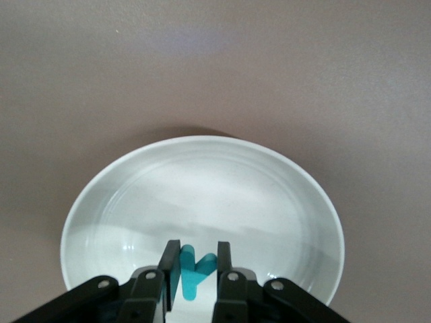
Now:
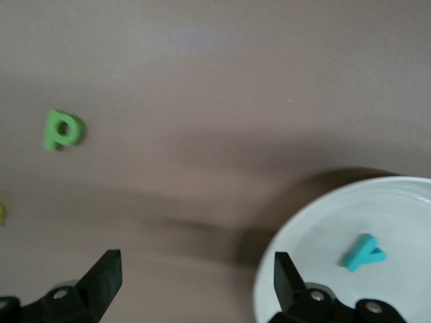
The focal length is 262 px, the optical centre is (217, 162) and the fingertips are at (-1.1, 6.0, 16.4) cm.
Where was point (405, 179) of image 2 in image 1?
[234, 141]
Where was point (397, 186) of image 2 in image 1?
[224, 149]
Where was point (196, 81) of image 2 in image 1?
out of view
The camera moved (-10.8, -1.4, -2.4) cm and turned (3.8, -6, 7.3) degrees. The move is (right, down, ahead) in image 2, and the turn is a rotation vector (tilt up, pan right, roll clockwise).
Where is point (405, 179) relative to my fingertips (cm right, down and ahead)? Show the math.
Same point in image 1: (234, 141)
Lens distortion: small
With the camera's turn undone = (234, 141) rotated by (-3.8, 6, -7.3) degrees = (260, 154)
Disparity in x = 260 - 405 = -145 px
Pixels from centre = 260 - 217 = 43 px
Depth = (focal length * move right - pixels from centre * move ahead) / disparity = (262 * (-10.8) - 43 * (-2.4)) / (-145) = (-2829.6 - (-103.2)) / (-145) = -2726.4 / (-145) = 18.8 cm
Right of the camera ≈ 13.7 cm
Down from the camera ≈ 1.2 cm
From the fingertips = (right, down, depth) - fingertips = (13.7, 1.2, 18.8) - (-1.1, 6.0, 16.4) = (14.8, -4.8, 2.4) cm
Would closing now pinch that exact spot? no
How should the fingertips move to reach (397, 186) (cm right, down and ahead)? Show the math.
Same point in image 1: (224, 149)
Lens distortion: small
With the camera's turn undone = (224, 149) rotated by (-3.8, 6, -7.3) degrees = (251, 164)
Disparity in x = 251 - 397 = -146 px
Pixels from centre = 251 - 217 = 34 px
Depth = (focal length * move right - pixels from centre * move ahead) / disparity = (262 * (-10.8) - 34 * (-2.4)) / (-146) = (-2829.6 - (-81.6)) / (-146) = -2748 / (-146) = 18.8 cm
Right of the camera ≈ 13.1 cm
Down from the camera ≈ 1.8 cm
From the fingertips = (right, down, depth) - fingertips = (13.1, 1.8, 18.8) - (-1.1, 6.0, 16.4) = (14.2, -4.2, 2.4) cm
Would closing now pinch that exact spot? no
